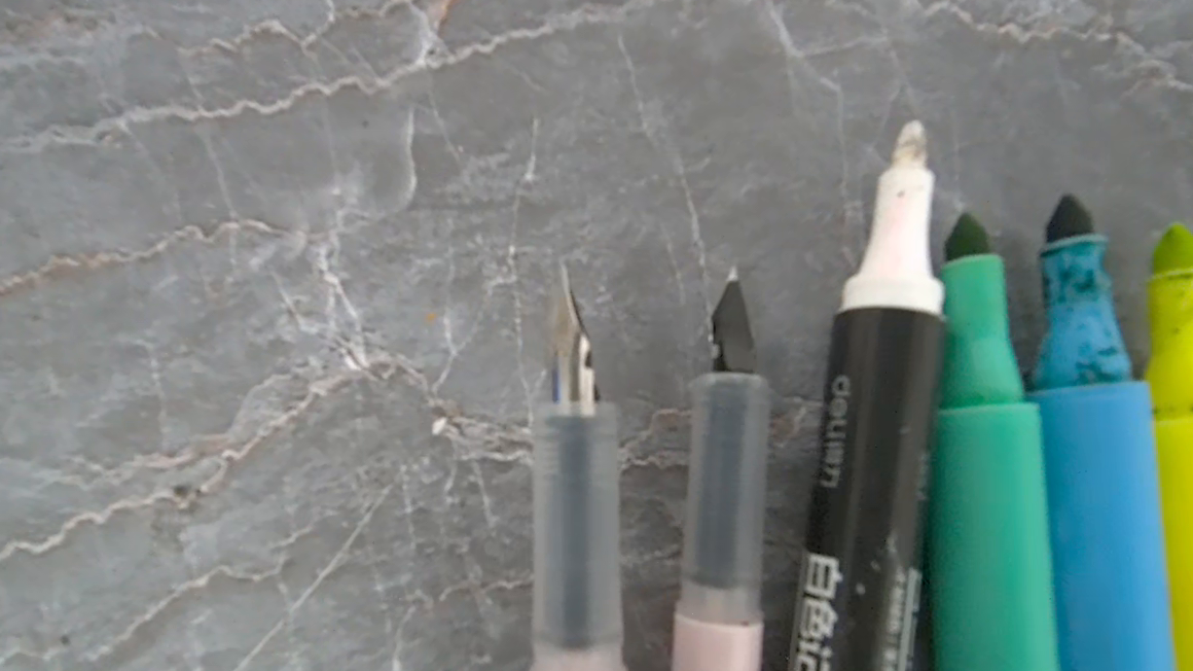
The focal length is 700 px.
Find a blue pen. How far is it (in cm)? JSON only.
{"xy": [1096, 413], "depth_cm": 9.1}
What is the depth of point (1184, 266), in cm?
9.7
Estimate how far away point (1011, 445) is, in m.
0.090
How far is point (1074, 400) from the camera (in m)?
0.092
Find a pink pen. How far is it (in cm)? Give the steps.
Pixel: (719, 613)
Opposite edges: (675, 627), (762, 633)
Span in pixels = √((762 − 675)² + (633 − 627)²) = 87 px
Actual span ≈ 1.1 cm
Depth = focal length × actual span / span in pixels = 700 × 1.1 / 87 = 8.9 cm
